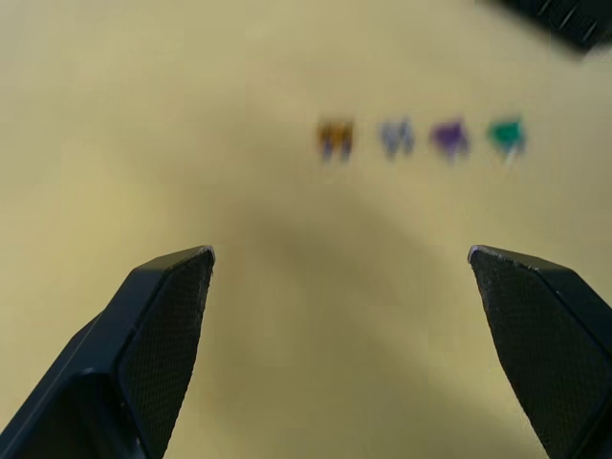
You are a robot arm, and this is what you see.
Question: Please verify whether the lens is less than 32 cm from the surface at (578, 40).
Answer: Yep.

Question: Find which of the surface at (483, 260) and the surface at (603, 354) lies farther from the camera.
Answer: The surface at (483, 260) is further.

Question: Which is closer to the camera if you compare the surface at (455, 140) and the surface at (163, 395)?
Answer: Looks like the surface at (163, 395).

Question: Tell me the distance from the camera to the surface at (528, 142).
Answer: Roughly 20.3 cm from the viewpoint.

